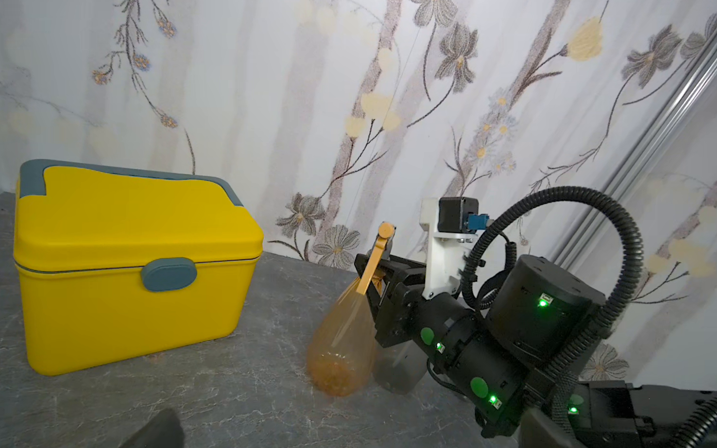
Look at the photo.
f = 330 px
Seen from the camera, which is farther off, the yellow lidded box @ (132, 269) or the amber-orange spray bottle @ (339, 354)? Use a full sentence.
Out of the yellow lidded box @ (132, 269) and the amber-orange spray bottle @ (339, 354), the one further from the camera is the amber-orange spray bottle.
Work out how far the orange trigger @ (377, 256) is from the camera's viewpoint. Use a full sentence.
Measured from the camera, the orange trigger @ (377, 256) is 0.338 metres away.
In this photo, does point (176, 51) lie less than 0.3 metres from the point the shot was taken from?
No.
